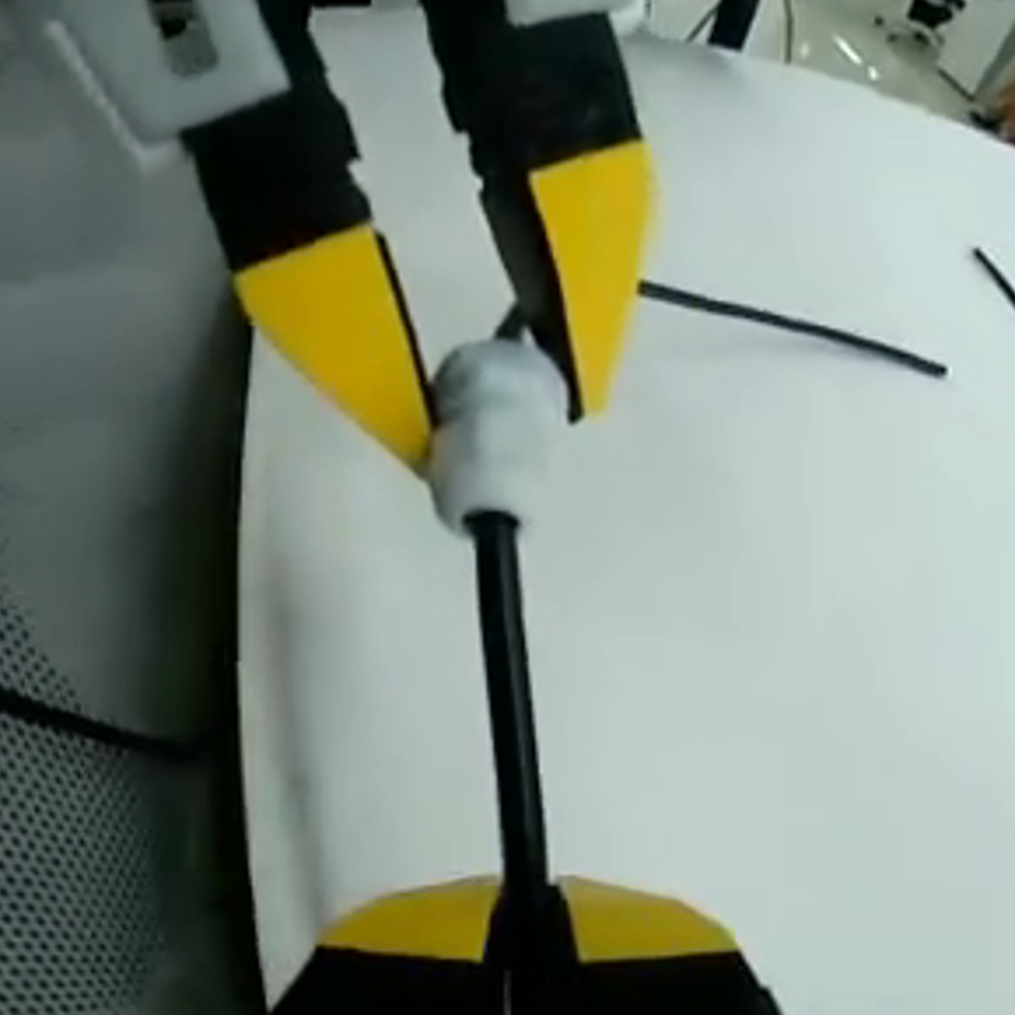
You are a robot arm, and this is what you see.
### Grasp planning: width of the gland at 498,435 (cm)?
About 2.0 cm

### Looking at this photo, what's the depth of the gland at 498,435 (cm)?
About 11.0 cm

